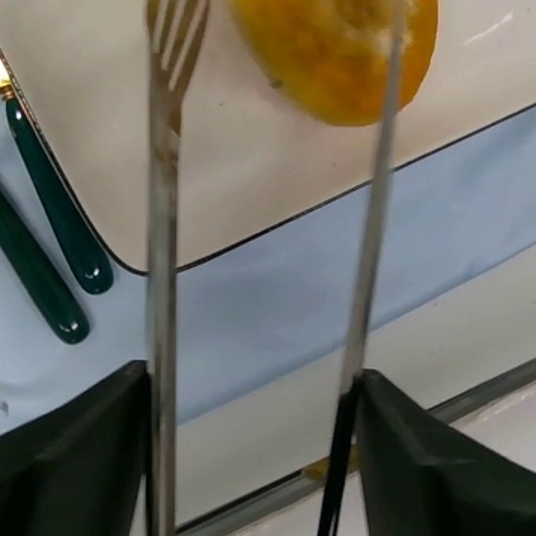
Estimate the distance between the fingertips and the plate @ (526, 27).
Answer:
Straight-line range from the fingertips to the plate @ (526, 27): 0.212 m.
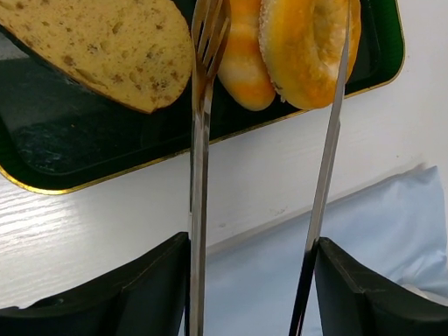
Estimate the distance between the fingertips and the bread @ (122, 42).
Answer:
Straight-line range from the fingertips to the bread @ (122, 42): 0.141 m.
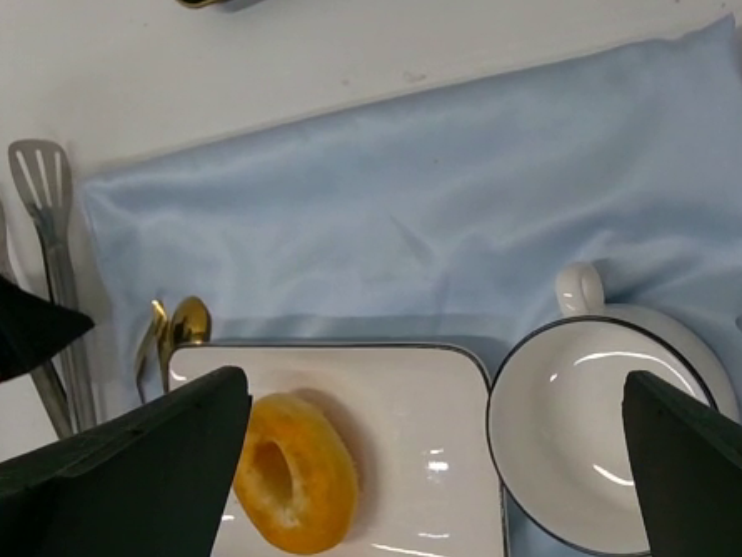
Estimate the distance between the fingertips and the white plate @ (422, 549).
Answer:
Straight-line range from the fingertips to the white plate @ (422, 549): 0.256 m.
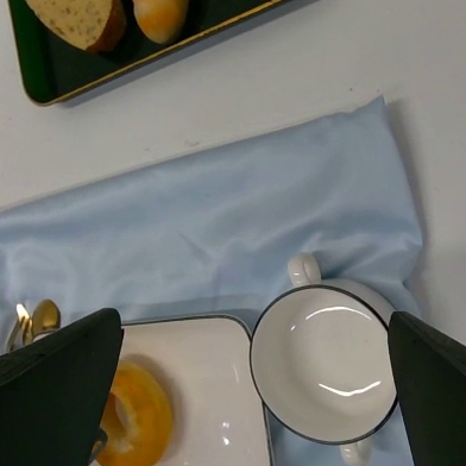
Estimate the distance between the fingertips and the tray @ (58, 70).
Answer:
Straight-line range from the fingertips to the tray @ (58, 70): 0.417 m.
